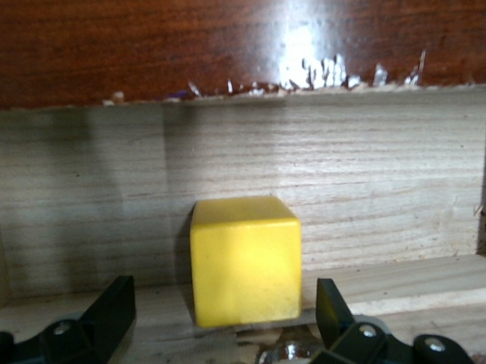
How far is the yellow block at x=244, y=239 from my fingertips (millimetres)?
About 41 mm.

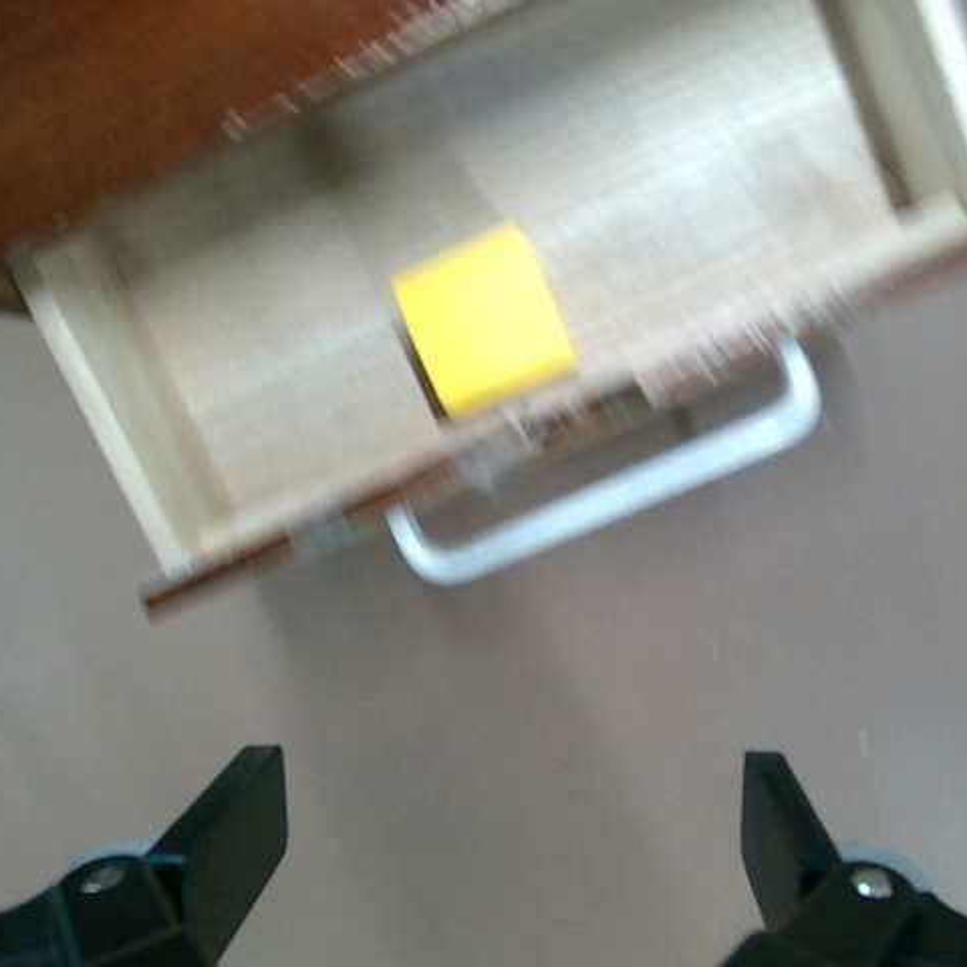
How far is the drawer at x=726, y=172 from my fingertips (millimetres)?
About 241 mm.

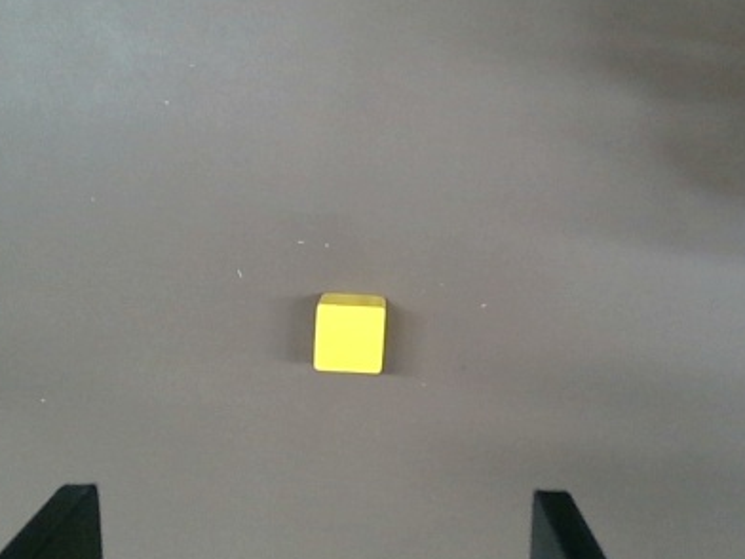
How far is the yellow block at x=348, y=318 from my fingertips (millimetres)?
About 362 mm.

